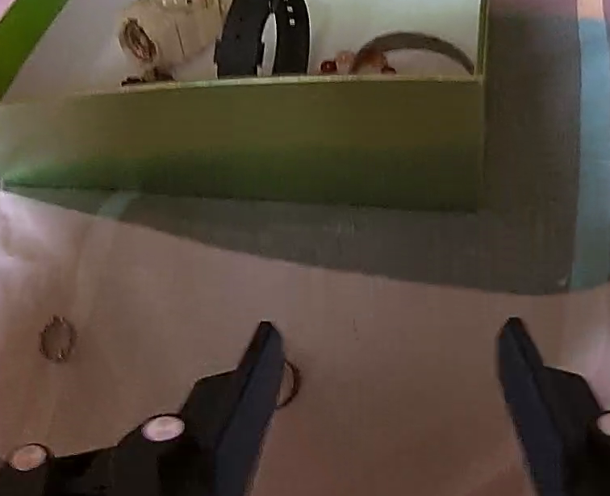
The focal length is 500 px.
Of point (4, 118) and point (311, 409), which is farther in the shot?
point (4, 118)

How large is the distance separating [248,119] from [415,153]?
56 millimetres

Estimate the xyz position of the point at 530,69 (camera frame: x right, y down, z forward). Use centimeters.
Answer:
(10.3, -8.3, 20.2)

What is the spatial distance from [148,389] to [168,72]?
0.173m

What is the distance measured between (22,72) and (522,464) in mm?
331

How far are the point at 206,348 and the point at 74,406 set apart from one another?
7.1 centimetres

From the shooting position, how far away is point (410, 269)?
17.8cm

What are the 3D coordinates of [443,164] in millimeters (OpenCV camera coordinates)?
(45, -27, 157)

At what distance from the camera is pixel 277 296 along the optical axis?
18.8cm

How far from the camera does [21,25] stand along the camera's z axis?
254mm

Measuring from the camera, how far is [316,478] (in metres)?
0.155

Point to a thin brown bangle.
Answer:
[420, 43]

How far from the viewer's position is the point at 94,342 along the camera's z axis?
204 millimetres

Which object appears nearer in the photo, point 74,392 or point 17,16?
point 74,392

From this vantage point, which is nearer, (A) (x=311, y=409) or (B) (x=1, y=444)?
(A) (x=311, y=409)

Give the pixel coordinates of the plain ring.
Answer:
[289,381]

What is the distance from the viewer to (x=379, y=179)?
17.3 centimetres

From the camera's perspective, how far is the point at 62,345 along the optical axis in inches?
8.22

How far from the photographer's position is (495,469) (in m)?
0.139
